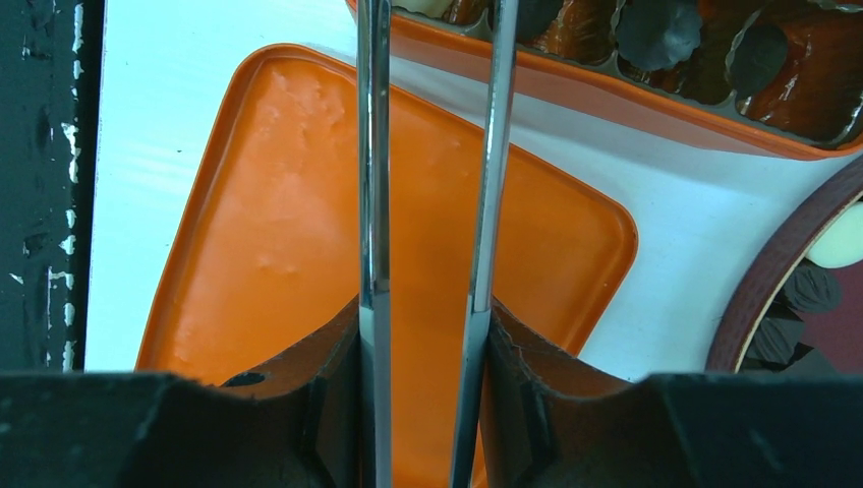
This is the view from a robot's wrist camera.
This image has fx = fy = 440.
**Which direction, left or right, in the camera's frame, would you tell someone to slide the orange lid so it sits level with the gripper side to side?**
right

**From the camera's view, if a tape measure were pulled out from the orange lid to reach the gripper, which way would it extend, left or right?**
right

